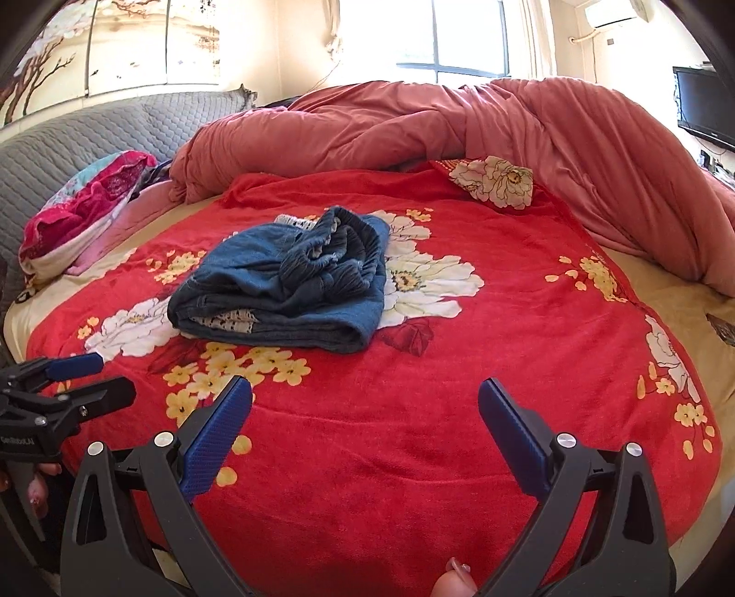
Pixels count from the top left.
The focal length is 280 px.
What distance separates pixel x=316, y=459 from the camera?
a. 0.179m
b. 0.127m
b
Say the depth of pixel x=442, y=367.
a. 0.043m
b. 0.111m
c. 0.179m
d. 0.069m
c
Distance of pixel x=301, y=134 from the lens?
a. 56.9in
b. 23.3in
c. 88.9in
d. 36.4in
b
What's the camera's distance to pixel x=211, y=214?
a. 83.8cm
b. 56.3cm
b
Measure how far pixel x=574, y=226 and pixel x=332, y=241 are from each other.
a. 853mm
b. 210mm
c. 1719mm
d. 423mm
d
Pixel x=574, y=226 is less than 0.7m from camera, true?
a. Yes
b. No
a
